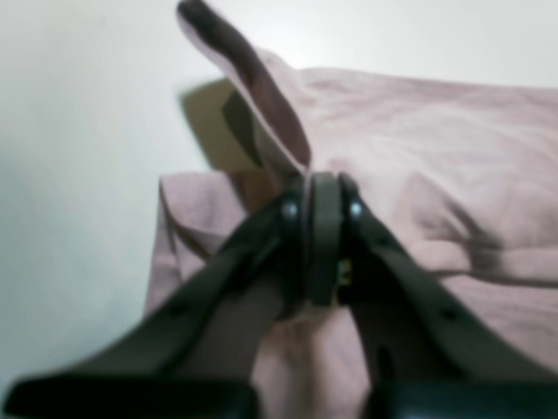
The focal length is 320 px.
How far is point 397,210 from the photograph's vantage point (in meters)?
0.15

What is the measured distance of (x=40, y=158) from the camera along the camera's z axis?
0.472ft

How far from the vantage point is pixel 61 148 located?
145mm

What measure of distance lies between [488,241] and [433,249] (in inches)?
1.18

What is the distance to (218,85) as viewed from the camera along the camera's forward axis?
0.16m

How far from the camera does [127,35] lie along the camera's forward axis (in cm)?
15.4

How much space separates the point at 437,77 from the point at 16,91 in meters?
0.20

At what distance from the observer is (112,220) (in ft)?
0.47

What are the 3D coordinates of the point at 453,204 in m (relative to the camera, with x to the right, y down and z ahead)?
(0.087, -0.002, 0.149)

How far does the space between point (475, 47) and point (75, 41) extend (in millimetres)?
208

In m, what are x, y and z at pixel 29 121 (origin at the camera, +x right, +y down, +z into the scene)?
(-0.105, -0.037, 0.145)

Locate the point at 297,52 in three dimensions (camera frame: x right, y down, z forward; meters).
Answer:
(0.010, -0.081, 0.163)

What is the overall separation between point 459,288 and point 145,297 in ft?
0.49

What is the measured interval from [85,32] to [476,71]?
0.664 ft

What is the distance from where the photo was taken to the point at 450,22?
17.5 cm

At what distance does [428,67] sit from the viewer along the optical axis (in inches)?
6.62

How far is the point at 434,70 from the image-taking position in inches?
6.62

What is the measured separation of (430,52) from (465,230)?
0.333ft
